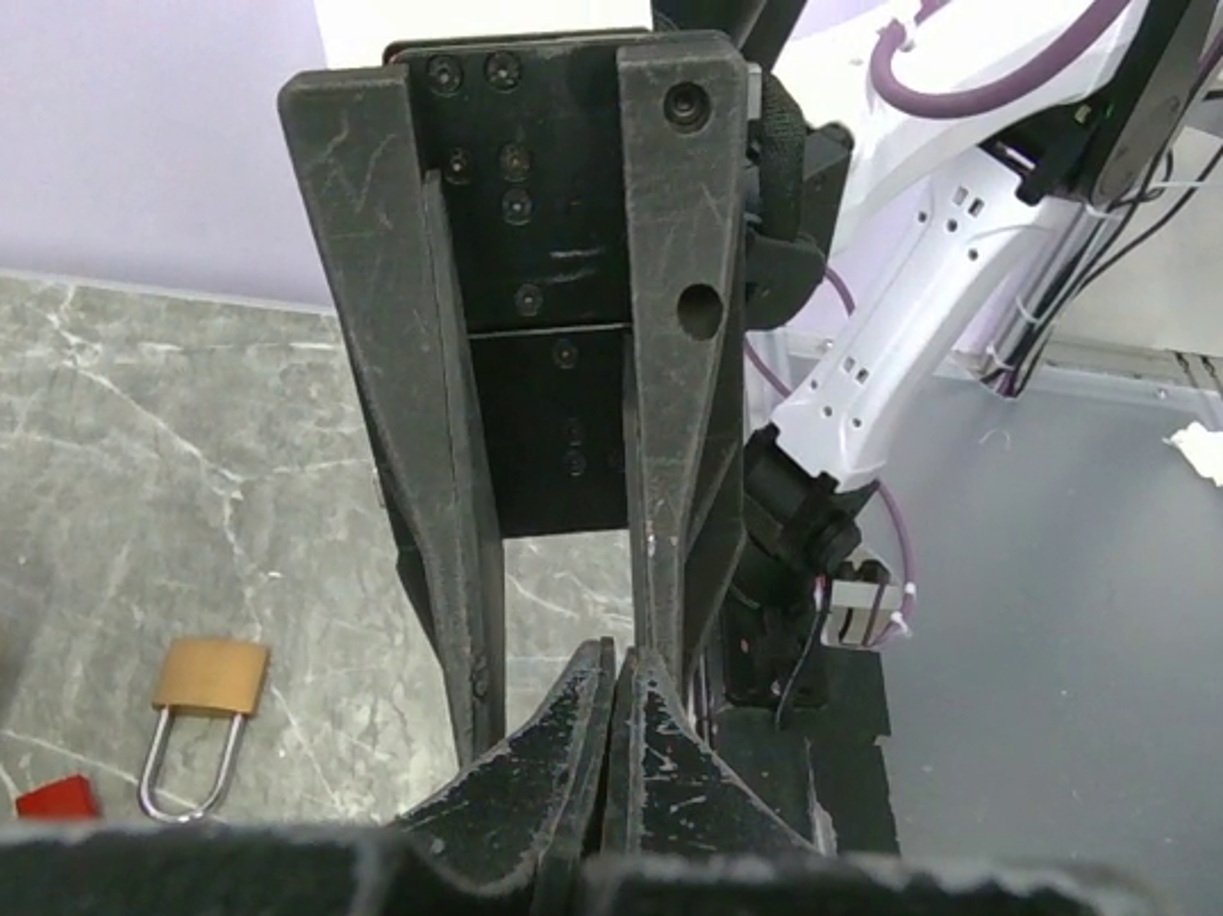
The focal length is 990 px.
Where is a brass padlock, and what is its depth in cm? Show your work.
Position in the image: (217, 669)
Endpoints: (158, 718), (239, 740)
Apparent span = √((239 - 158)² + (740 - 718)²) = 84 px
Real span ≈ 5.1 cm
Distance from the camera = focal length × real span / apparent span = 990 × 5.1 / 84 = 60.1 cm
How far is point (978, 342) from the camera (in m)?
0.898
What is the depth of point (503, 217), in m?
0.176
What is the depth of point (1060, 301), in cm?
83.5
